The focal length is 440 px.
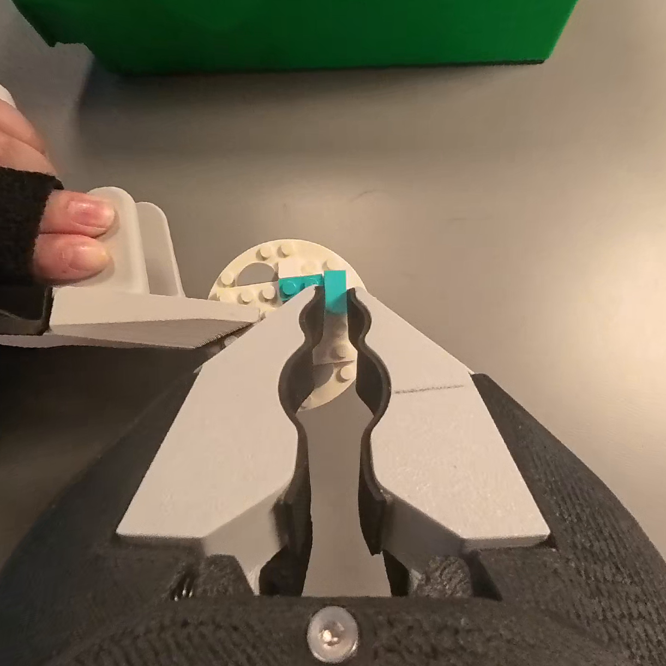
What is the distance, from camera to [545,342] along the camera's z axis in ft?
0.64

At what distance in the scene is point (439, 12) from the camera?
21.6 cm

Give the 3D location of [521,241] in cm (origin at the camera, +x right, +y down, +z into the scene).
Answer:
(9.2, -4.5, 21.2)

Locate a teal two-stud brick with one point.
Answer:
(294, 288)

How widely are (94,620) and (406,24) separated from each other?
10.44 inches

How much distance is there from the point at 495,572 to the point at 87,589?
55mm

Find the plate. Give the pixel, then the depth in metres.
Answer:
(261,280), 0.163 metres

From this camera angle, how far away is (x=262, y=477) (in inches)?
2.89

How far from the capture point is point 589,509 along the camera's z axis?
0.222 feet

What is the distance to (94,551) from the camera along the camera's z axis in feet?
0.21

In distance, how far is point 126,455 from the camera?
7.8 centimetres

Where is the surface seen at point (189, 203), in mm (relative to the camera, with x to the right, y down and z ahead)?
(-79, -72, 243)

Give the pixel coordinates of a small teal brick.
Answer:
[336,288]

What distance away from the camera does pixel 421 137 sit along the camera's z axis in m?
0.24

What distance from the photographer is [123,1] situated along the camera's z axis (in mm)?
222

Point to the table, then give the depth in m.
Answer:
(607,231), 0.208 m
